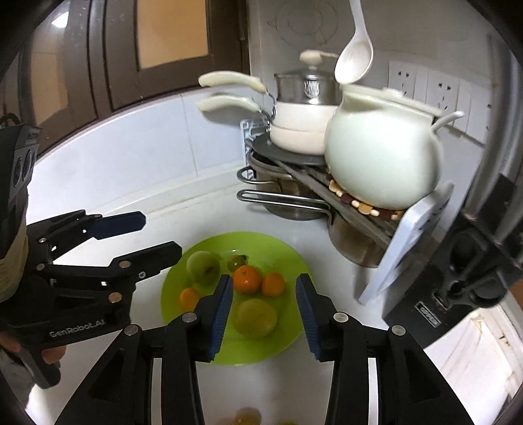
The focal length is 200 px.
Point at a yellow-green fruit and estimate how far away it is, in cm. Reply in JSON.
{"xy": [257, 318], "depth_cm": 20.6}
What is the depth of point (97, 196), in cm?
36.3
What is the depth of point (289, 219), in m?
0.407
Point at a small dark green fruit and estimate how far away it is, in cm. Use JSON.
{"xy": [235, 262], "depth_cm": 29.3}
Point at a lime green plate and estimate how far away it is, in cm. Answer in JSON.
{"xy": [280, 255], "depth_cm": 31.6}
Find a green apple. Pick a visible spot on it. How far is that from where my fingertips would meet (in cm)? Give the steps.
Where the fingertips would meet: pixel (266, 280), depth ≈ 12.9 cm
Green apple: pixel (203, 266), depth ≈ 26.7 cm
Forward = object depth − fingertip depth = 26.7 − 12.9 = 13.8 cm
Right of the fingertips ≈ -8.6 cm
Down from the fingertips ≈ 2.2 cm
Total distance = √(forward² + right² + down²) = √(13.8² + (-8.6)² + 2.2²) = 16.4 cm
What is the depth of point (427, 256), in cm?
29.3
